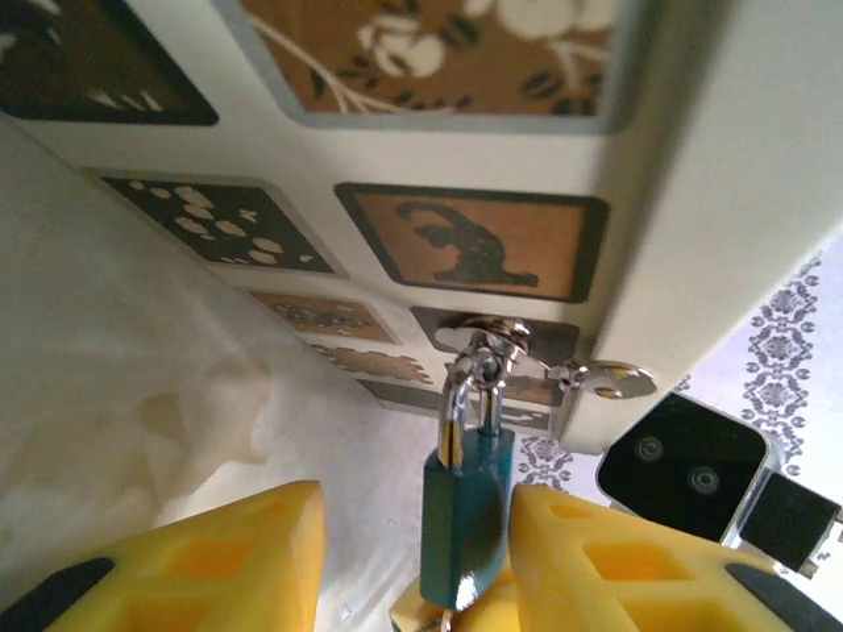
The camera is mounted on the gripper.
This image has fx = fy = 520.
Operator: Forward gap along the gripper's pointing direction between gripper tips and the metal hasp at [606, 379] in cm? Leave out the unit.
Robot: 0.7
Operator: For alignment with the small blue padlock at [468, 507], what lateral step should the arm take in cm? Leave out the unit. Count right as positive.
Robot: 0.8
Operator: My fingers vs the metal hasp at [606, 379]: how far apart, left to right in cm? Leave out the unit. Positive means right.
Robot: 3.3
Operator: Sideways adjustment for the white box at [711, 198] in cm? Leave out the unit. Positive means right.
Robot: 2.4
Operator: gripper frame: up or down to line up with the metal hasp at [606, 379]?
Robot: up
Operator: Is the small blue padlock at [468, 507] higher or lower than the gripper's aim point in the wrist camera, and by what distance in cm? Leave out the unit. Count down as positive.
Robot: -0.7
